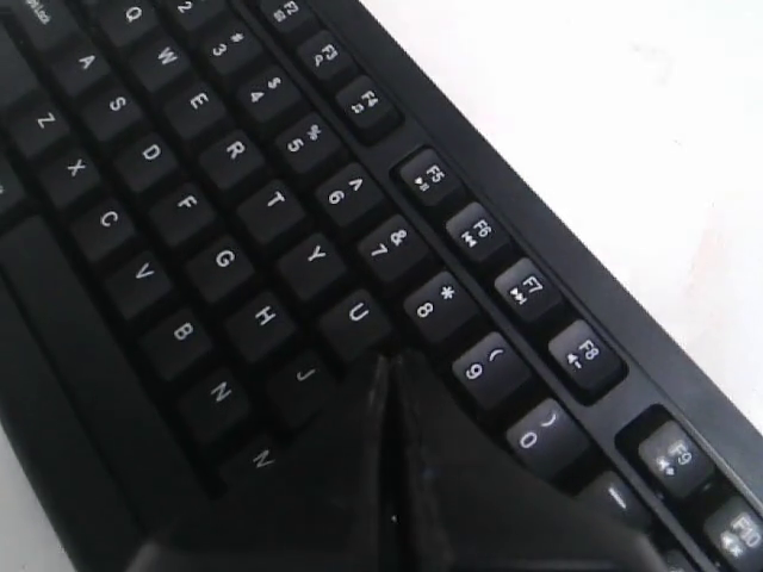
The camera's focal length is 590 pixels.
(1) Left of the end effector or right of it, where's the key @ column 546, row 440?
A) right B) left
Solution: A) right
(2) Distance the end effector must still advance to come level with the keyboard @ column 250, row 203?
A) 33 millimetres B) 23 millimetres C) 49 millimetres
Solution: C) 49 millimetres
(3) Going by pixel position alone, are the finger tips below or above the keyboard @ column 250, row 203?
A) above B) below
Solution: B) below
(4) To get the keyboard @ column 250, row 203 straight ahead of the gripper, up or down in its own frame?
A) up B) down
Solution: A) up
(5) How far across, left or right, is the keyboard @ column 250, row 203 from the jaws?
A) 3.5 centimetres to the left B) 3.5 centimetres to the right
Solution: A) 3.5 centimetres to the left
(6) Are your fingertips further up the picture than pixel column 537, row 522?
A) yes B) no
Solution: A) yes
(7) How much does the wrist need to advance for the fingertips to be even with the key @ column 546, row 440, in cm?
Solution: 0.7 centimetres.
